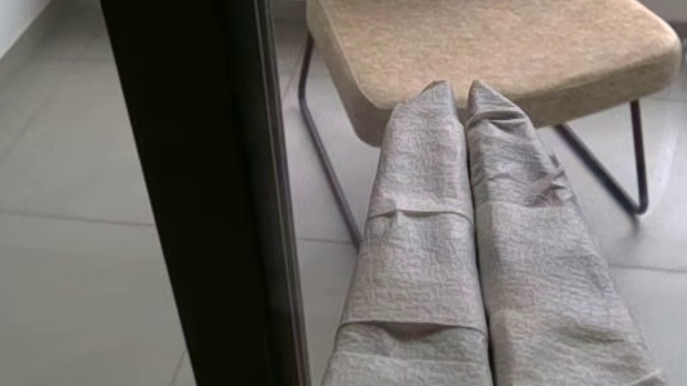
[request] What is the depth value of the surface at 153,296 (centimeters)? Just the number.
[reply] 159.2
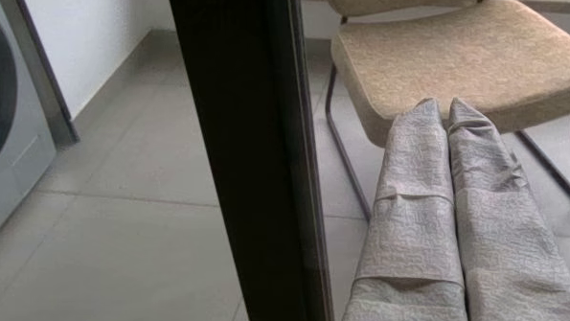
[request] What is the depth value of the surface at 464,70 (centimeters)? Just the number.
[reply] 147.6
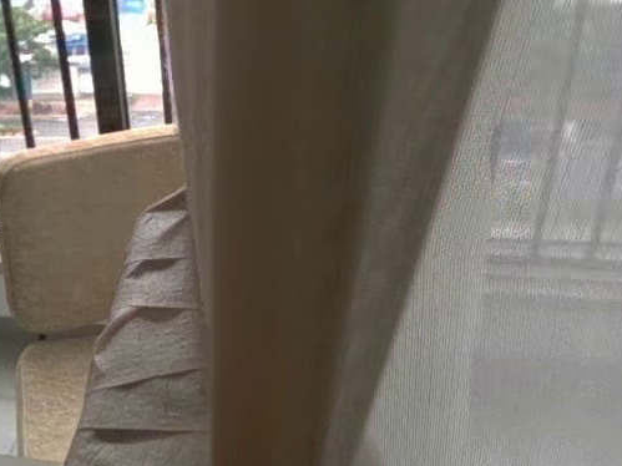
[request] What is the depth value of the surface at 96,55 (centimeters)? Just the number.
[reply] 187.0
